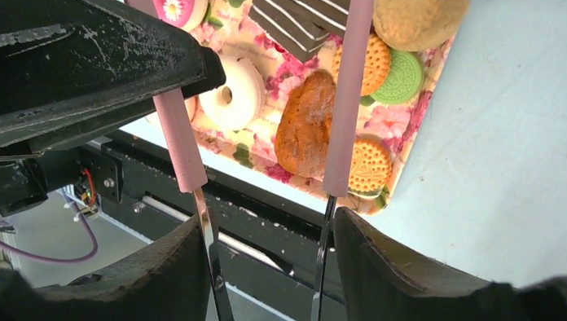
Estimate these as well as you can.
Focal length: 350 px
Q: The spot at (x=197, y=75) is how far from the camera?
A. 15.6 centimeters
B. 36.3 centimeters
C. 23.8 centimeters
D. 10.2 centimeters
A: D
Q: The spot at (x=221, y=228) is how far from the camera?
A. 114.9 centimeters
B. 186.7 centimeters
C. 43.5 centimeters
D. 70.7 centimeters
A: C
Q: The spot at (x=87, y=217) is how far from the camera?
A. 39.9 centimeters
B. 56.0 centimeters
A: B
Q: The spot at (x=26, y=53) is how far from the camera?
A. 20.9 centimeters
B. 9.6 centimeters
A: B
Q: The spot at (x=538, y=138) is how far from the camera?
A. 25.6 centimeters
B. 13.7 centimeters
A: A
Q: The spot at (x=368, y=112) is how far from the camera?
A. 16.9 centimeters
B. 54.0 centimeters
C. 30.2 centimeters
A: C
